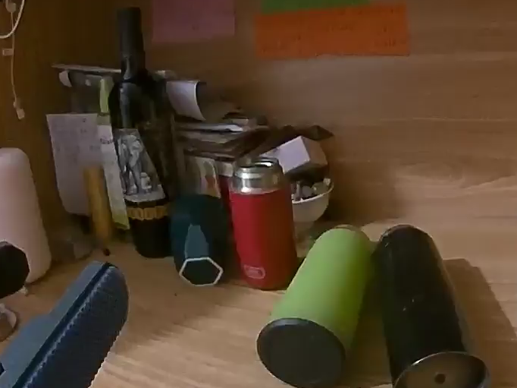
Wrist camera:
Hooking the black cup at (425, 323) and towing it leftward across the picture would take it which way, toward the centre or away from the centre?
Answer:
toward the centre
Suppose something hits the black cup at (425, 323) on the side opposite the green cup at (319, 307). Does the black cup at (425, 323) move left or right in the image?
Answer:
left
